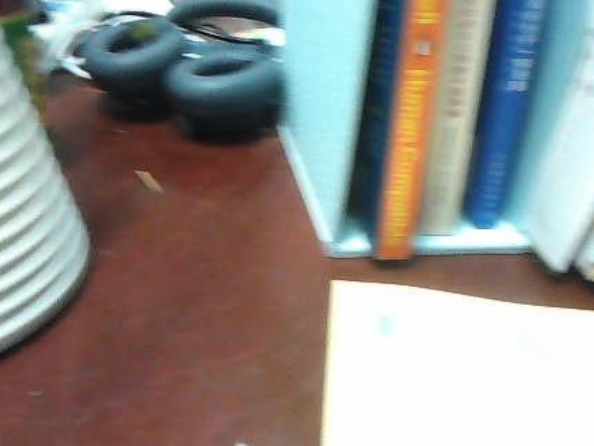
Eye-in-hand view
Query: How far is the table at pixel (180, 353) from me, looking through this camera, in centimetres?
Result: It's roughly 27.9 centimetres from the lens.
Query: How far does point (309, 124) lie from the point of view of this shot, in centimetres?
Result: Approximately 40.6 centimetres.
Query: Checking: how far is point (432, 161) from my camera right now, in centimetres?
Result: About 34.2 centimetres.
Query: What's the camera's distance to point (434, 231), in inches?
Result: 14.4 inches from the camera.
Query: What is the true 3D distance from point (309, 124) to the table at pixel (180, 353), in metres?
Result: Approximately 0.187 metres.
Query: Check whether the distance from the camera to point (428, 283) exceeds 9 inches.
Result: yep
